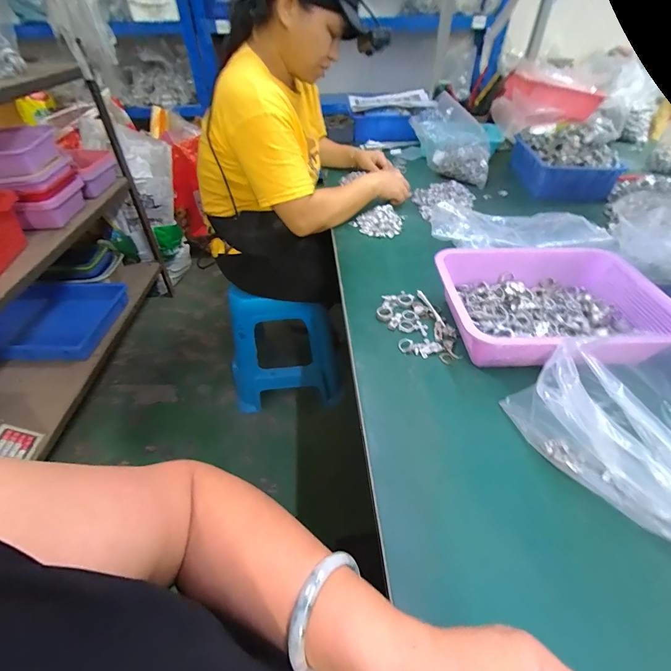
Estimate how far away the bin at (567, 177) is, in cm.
96.6
